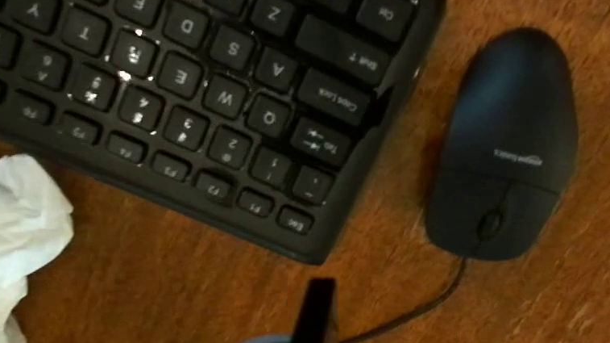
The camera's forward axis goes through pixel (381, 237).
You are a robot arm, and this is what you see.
Input: Tell me the coordinates of the black mouse in the camera's frame of reference, where the axes are x right, y up, z forward, in centimeters.
Output: (5.2, 3.8, 24.9)
